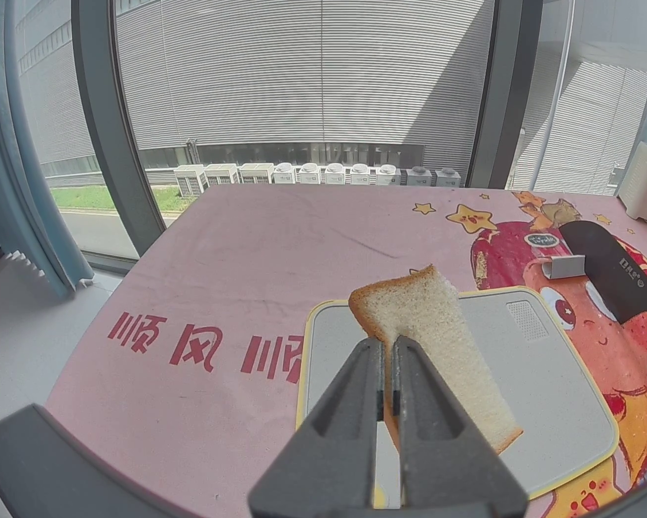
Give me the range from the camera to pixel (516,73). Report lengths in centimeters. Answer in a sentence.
The range from the camera to pixel (516,73) is 43.2 centimeters.
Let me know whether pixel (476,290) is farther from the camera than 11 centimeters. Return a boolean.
True
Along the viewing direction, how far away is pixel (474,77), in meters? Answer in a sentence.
Pixel (474,77) has a depth from the camera of 0.542 meters.
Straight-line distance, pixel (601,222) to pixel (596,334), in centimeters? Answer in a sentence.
Pixel (601,222) and pixel (596,334) are 29.1 centimeters apart.
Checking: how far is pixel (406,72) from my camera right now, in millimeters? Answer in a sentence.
The z-distance from the camera to pixel (406,72) is 575 millimeters.
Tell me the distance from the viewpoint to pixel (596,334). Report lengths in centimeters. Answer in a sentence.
Pixel (596,334) lies at roughly 18.1 centimeters from the camera.
